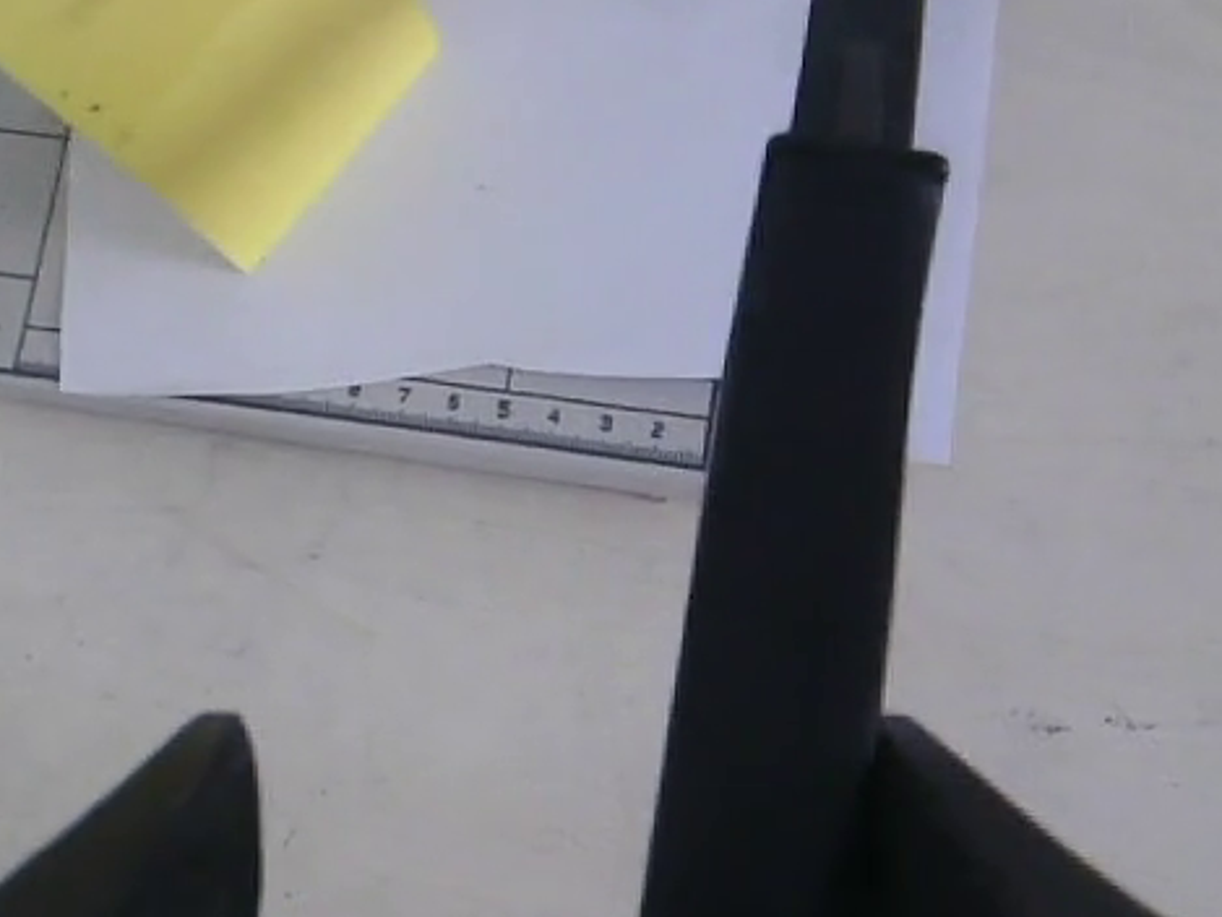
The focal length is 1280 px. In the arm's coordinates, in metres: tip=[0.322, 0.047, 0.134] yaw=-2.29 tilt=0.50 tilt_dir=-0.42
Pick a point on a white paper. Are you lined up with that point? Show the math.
White paper: pixel (548, 209)
Where the gripper would land: (654, 707)
Gap right in the image ~ -0.018 m
Gap up in the image ~ 0.097 m
Image right, in the arm's axes = (cos(yaw), sin(yaw)) = (cos(-2.29), sin(-2.29)) = (-0.659, -0.752)
Image up, in the arm's axes = (-sin(yaw), cos(yaw)) = (0.752, -0.659)
Move = gap right * image right + gap up * image up = -0.018 * (-0.659, -0.752) + 0.097 * (0.752, -0.659) = (0.085, -0.050) m
Target = tip + move = (0.322, 0.047) + (0.085, -0.050) = (0.407, -0.003) m
Length of the move = sqrt(0.085**2 + (-0.050)**2) = 0.099 m
Lined up (within 0.02 m)? 0.099 >= 0.02, so no
